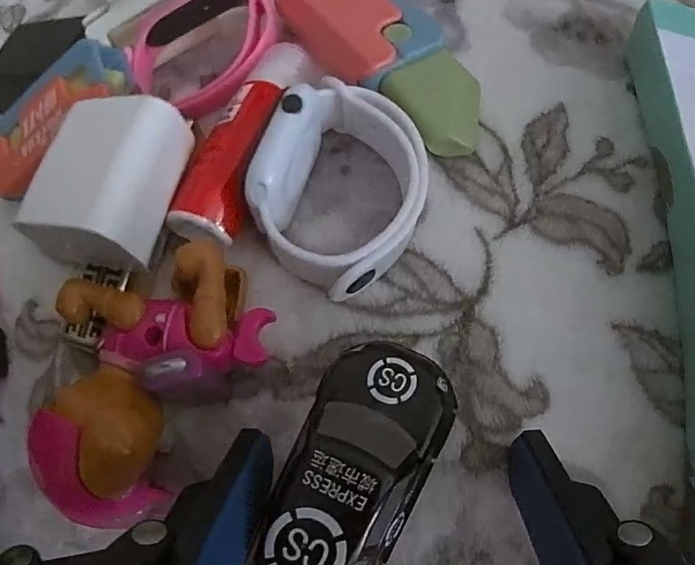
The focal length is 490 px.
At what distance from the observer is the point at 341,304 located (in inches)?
5.33

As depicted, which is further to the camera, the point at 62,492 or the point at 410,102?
the point at 410,102

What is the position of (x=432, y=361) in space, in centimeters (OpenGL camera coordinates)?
(2.1, -1.9, -11.8)

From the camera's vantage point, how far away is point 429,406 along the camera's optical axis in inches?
4.25

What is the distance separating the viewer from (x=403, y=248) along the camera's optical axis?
0.135m

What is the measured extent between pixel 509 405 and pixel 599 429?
0.027 metres

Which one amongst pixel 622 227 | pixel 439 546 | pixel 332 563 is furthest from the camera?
pixel 622 227

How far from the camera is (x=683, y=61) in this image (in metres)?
0.146

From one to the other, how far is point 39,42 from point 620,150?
24.2 cm

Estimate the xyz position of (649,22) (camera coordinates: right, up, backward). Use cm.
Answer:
(10.1, 9.2, -12.5)

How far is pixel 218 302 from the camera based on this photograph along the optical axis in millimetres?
118

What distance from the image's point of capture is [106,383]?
108 millimetres

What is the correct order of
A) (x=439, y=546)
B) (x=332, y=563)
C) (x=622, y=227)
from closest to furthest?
(x=332, y=563) < (x=439, y=546) < (x=622, y=227)

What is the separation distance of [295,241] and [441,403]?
0.065 m

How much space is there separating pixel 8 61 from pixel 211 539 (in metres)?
0.216

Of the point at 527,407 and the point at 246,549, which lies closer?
the point at 246,549

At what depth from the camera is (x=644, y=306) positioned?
0.407ft

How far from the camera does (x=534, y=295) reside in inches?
5.10

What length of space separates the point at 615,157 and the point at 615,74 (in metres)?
0.042

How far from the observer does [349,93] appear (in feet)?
0.441

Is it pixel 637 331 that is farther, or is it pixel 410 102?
pixel 410 102

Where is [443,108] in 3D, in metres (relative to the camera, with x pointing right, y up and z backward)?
(0.029, 0.055, -0.142)

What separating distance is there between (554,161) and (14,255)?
0.200 meters
